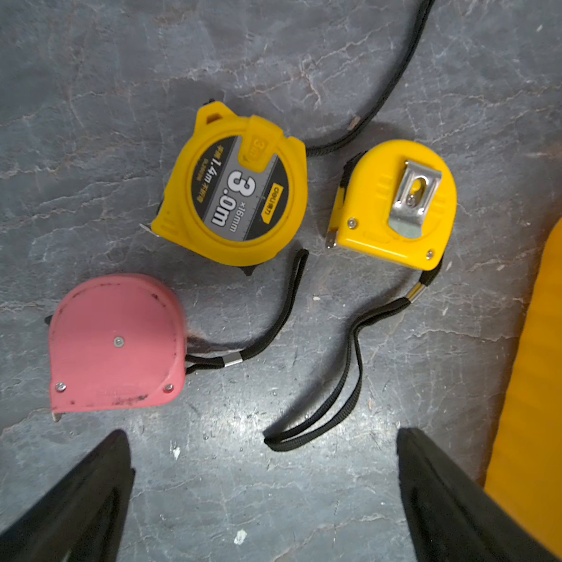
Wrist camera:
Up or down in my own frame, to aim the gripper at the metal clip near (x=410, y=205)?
Up.
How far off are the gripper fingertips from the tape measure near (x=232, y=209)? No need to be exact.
8 cm.
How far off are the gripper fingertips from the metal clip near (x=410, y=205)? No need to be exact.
12 cm.
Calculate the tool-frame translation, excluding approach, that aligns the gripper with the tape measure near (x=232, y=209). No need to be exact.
Left by 1 cm, then up by 5 cm.
